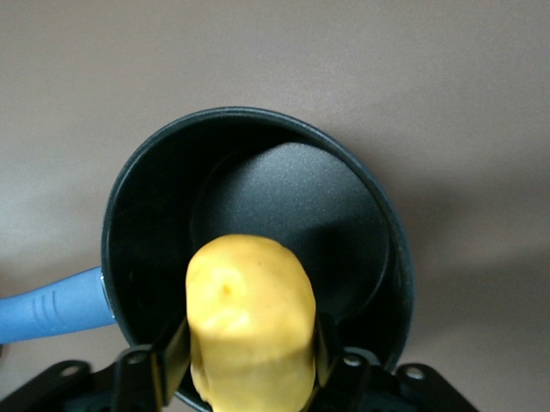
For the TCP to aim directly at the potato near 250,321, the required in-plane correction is 0.0 inches to the left and 0.7 inches up.
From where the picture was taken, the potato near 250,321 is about 5.2 inches away.
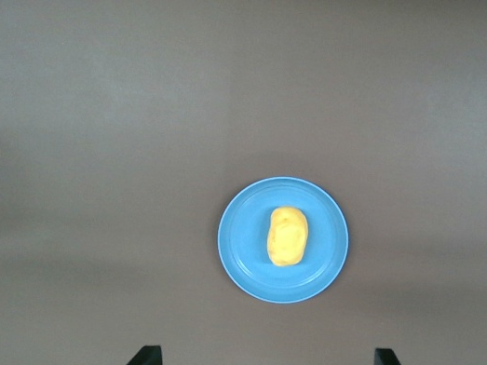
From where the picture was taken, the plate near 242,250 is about 22.2 inches away.
